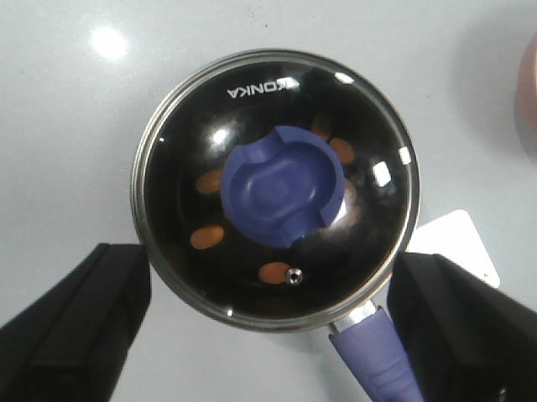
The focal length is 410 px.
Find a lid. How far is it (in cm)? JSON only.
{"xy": [254, 150], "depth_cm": 20.4}
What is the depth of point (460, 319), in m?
0.082
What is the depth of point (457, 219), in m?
0.337
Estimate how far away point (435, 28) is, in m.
0.344
